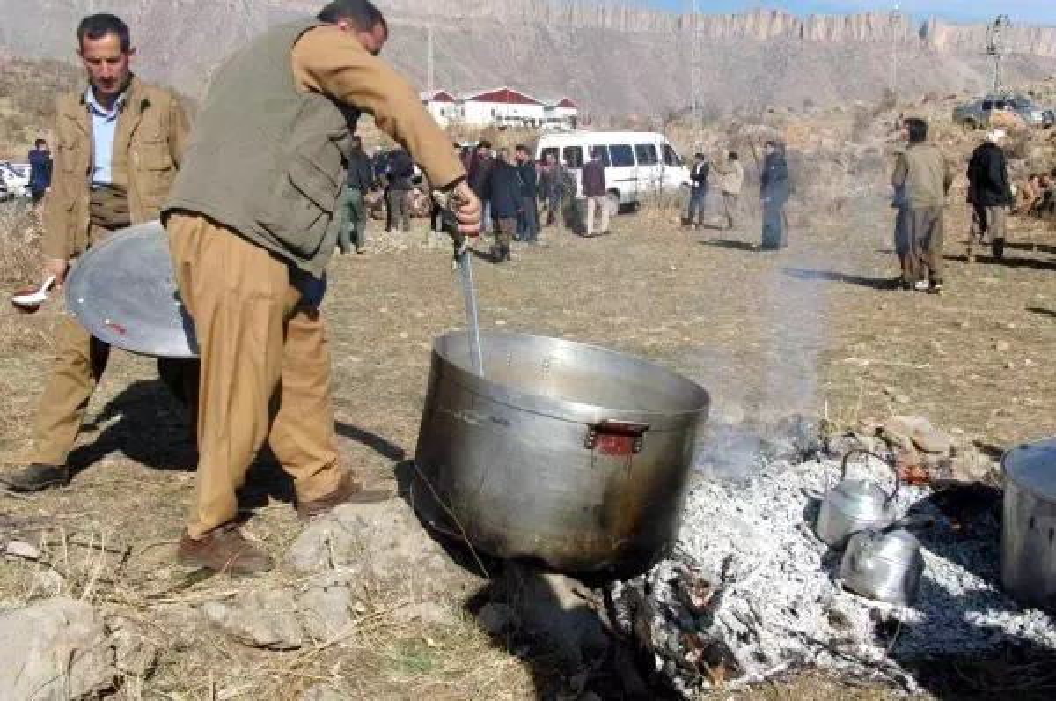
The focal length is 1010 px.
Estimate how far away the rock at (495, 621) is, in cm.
318.4
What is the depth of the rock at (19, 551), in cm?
309.4
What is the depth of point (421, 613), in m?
3.195
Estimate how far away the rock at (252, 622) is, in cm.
294.7
